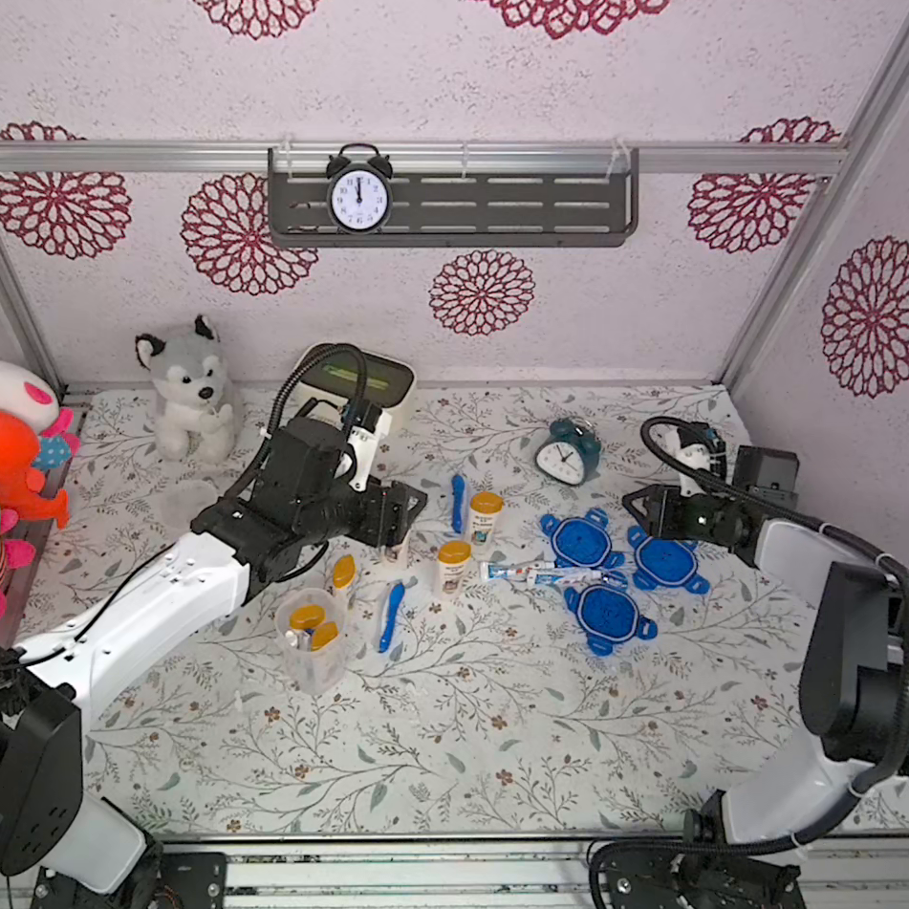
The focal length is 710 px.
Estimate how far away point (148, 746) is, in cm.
85.8
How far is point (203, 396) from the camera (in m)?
1.01
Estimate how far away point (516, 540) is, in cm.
104.6
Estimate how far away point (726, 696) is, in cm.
90.2
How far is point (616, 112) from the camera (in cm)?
92.5
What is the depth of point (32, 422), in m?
1.00
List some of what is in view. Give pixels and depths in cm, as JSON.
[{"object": "green teal alarm clock", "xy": [570, 454], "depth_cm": 107.0}, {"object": "white pink plush", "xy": [0, 385], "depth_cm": 95.7}, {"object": "grey husky plush toy", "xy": [196, 406], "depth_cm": 101.7}]
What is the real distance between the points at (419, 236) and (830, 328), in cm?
61.8
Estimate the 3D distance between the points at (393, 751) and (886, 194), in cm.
95.4
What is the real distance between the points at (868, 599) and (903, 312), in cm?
57.6
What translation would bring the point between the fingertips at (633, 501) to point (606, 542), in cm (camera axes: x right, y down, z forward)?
-1.7, 6.4, 5.6
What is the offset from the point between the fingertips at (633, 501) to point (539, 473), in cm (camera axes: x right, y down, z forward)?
-9.5, -3.4, 13.4
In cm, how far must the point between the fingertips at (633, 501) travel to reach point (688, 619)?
17.4
